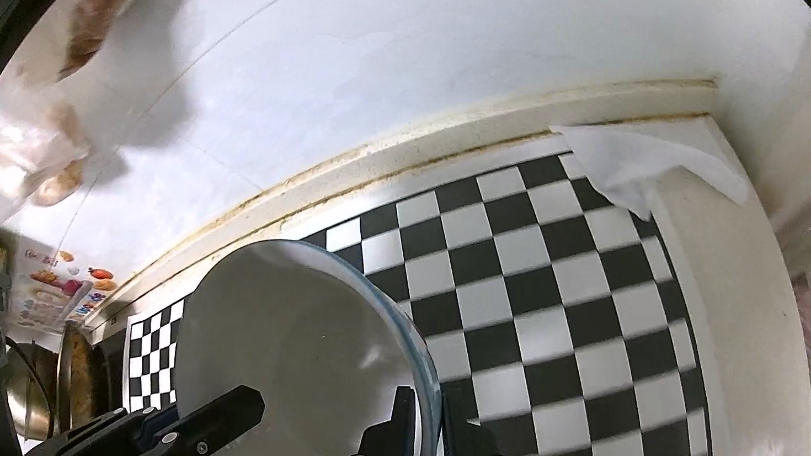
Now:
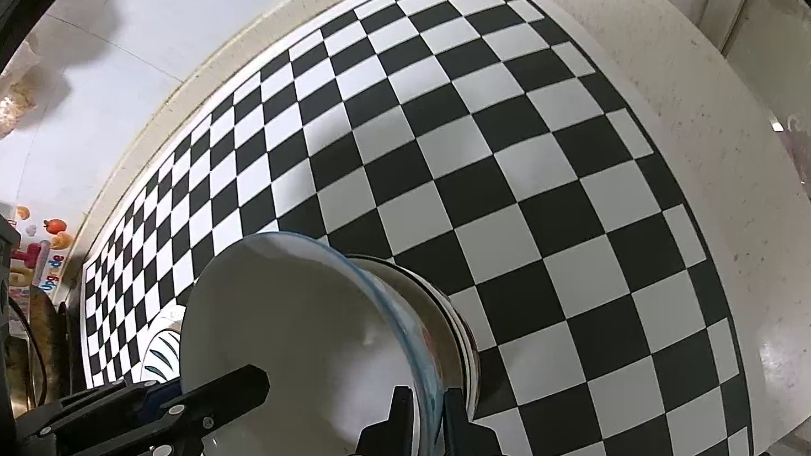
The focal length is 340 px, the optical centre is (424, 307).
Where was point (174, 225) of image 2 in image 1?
hidden
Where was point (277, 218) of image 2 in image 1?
hidden
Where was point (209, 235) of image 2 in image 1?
hidden
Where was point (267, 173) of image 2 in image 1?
hidden
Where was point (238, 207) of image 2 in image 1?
hidden
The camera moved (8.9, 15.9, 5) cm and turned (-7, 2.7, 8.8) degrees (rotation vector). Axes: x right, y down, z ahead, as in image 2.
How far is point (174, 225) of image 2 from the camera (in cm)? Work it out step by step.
Same point in image 1: hidden, so can't triangulate
Depth by eye ≈ 29.9 cm
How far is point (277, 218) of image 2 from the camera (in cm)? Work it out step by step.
Same point in image 1: hidden, so can't triangulate
Depth by eye ≈ 25.0 cm
